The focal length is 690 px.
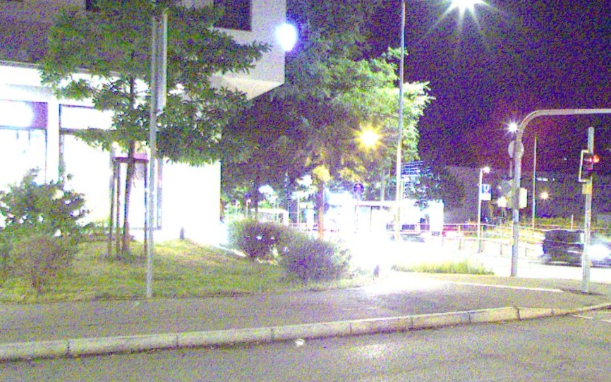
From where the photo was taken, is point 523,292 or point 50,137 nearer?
point 523,292

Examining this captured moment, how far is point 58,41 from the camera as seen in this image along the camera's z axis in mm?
14174

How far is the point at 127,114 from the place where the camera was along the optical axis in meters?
13.4

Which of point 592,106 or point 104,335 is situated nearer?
point 104,335

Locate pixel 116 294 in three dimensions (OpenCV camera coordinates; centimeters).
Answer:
(-249, 132, 944)

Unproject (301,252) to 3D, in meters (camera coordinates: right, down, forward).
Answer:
(-0.05, 1.05, 12.31)

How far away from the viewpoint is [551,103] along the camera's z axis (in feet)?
73.6

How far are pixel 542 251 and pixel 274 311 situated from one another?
2619 cm

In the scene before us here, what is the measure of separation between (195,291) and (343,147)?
21.5 m

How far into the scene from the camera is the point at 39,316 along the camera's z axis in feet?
25.9

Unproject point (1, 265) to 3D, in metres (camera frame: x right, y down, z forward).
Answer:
(-4.21, 1.00, 10.03)

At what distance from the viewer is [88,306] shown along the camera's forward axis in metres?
8.59

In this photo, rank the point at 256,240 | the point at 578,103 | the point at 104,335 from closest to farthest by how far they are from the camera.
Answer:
the point at 104,335 < the point at 256,240 < the point at 578,103

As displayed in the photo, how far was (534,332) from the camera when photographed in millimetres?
8645

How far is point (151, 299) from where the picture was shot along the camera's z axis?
29.8 feet

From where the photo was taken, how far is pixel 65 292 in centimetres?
948

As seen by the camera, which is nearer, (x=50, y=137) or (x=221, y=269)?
(x=221, y=269)

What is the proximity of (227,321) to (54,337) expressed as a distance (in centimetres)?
188

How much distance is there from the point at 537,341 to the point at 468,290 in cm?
346

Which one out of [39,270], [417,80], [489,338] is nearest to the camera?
[489,338]

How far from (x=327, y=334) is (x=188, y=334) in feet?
5.42

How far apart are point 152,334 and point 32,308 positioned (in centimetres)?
186

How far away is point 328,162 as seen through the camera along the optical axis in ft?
120
